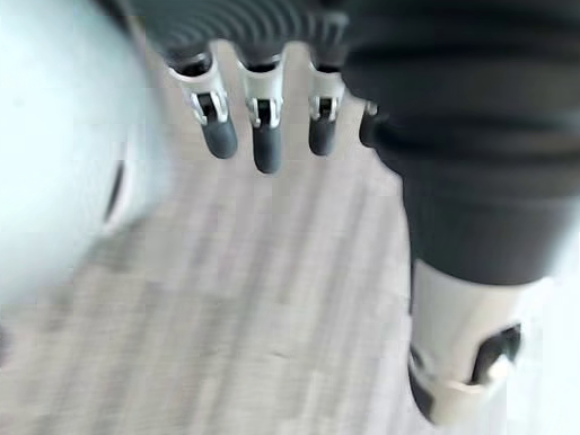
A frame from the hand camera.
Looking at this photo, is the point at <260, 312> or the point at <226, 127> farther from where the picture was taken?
It's the point at <260, 312>.
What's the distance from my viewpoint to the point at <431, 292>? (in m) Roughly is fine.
The point at <431, 292> sits about 0.07 m away.
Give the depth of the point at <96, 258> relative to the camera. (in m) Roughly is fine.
Looks like 0.53 m.
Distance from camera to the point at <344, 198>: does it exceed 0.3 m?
Yep
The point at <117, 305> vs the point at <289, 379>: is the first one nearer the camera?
Yep
